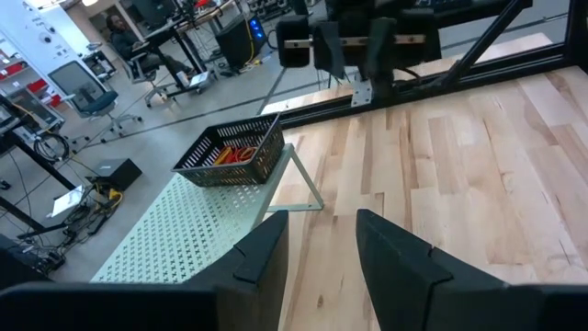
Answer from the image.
Operator: lateral delta fingertips to the small black slotted basket @ x=255, y=131
Measure in m.
Robot: Left 0.077 metres
Operator: What forward advance puts the fingertips level with the small black slotted basket @ x=255, y=131 (m)?
Robot: 0.370 metres
